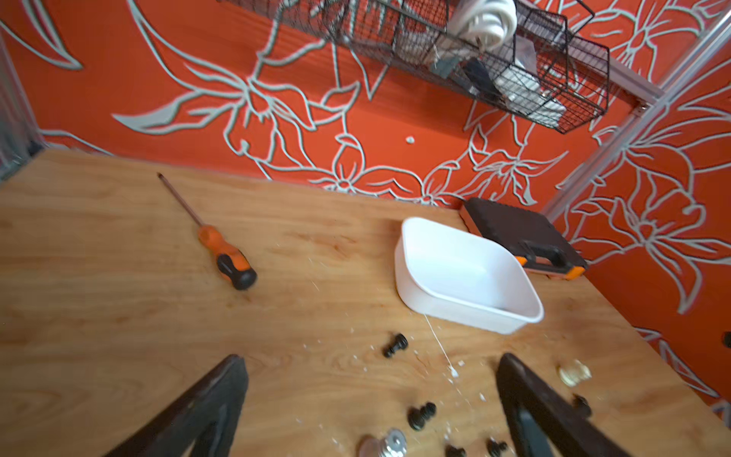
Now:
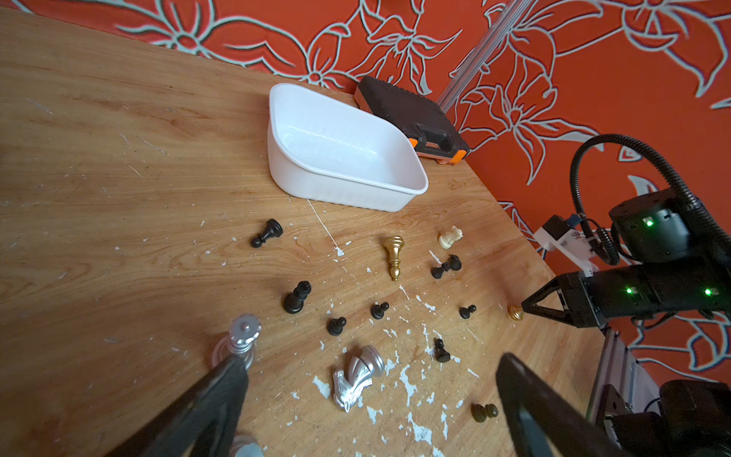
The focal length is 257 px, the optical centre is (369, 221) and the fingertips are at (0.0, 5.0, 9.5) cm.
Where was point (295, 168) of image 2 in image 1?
[420, 291]
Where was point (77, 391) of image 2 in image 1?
out of view
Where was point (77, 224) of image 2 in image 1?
[286, 324]
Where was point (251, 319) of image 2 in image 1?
[400, 435]
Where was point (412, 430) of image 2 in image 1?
out of view
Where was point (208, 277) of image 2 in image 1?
[355, 379]
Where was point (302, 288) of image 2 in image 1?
[428, 409]
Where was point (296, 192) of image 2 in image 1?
[417, 309]
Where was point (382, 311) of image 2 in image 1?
[500, 450]
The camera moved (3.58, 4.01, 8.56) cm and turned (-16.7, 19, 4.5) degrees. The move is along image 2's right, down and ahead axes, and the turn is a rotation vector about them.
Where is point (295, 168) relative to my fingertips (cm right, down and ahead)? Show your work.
Same point in image 1: (420, 291)
Lens distortion: small, but non-square pixels can throw off triangulation
Depth ≈ 29.1 cm
Right of the camera ≈ -8.4 cm
Down from the camera ≈ -5.6 cm
Offset = (right, down, depth) - fingertips = (-8.4, -5.6, 29.1) - (0.0, 5.0, 9.5) = (-8.4, -10.6, 19.6) cm
Would closing now pinch that exact spot? no
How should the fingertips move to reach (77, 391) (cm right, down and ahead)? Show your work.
Same point in image 1: out of view, so can't triangulate
Depth ≈ 15.9 cm
Right of the camera ≈ -18.1 cm
Down from the camera ≈ 9.9 cm
Offset = (right, down, depth) - fingertips = (-18.1, 9.9, 15.9) - (0.0, 5.0, 9.5) = (-18.1, 4.9, 6.4) cm
Would closing now pinch that exact spot? no
